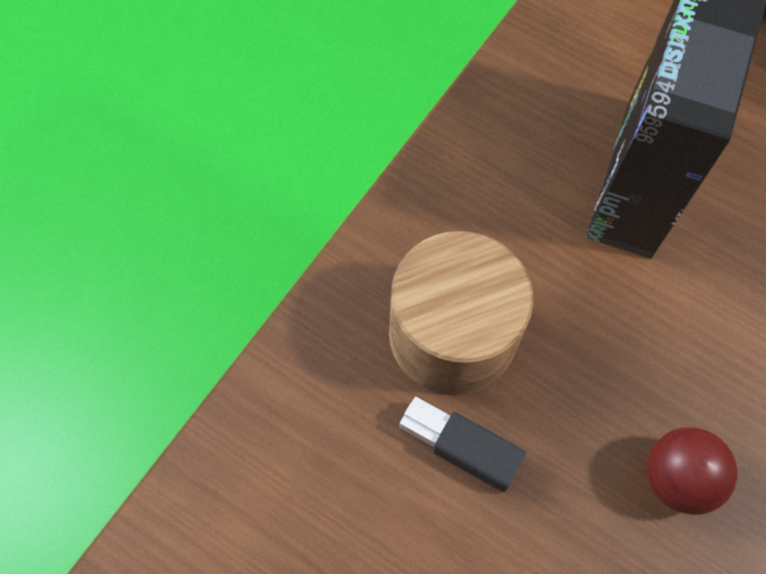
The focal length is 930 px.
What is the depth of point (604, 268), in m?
0.375
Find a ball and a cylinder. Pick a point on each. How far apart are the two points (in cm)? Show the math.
Ball: at (692, 471), depth ≈ 31.4 cm
Cylinder: at (458, 312), depth ≈ 32.3 cm
Offset across the image ≈ 9.5 cm
Depth offset = 32.3 - 31.4 = 0.9 cm
Distance = sqrt(offset across the image^2 + depth offset^2) = sqrt(9.5^2 + 0.9^2) = 9.5 cm
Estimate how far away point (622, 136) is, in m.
0.373
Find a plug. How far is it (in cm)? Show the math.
Pixel: (464, 444)
Edge pixels: (406, 411), (515, 472)
Size in the image = sqrt((515 - 406)^2 + (472 - 411)^2) = 125 px
True size ≈ 4.5 cm
Depth = focal length * true size / size in the image = 930 * 4.5 / 125 = 33.5 cm
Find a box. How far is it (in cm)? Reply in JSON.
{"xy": [676, 121], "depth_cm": 29.6}
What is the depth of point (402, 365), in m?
0.352
